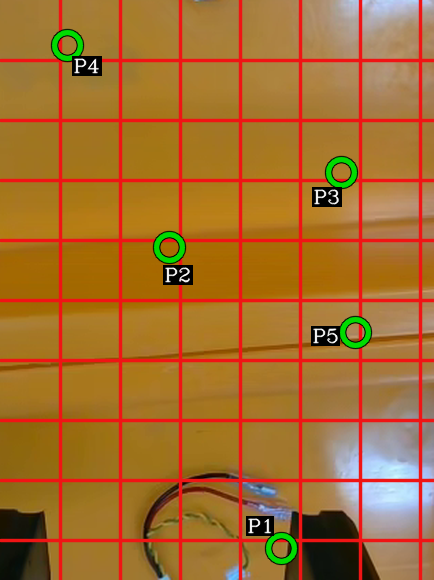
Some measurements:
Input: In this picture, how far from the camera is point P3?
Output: about 8.4 inches
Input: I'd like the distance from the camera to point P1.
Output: about 10.7 inches
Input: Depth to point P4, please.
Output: about 7.3 inches
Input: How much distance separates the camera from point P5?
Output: about 6.5 inches
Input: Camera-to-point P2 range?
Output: about 8.0 inches
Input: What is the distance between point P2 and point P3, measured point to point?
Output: about 2.9 inches
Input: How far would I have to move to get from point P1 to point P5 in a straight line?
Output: about 6.1 inches
